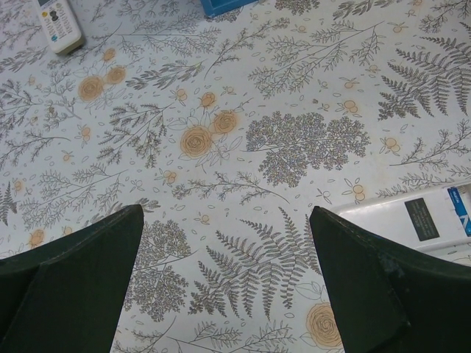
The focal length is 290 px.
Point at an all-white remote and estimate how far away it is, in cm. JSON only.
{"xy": [59, 25], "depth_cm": 41.2}
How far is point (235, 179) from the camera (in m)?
0.32
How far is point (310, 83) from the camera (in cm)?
33.3
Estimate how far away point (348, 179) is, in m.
0.30
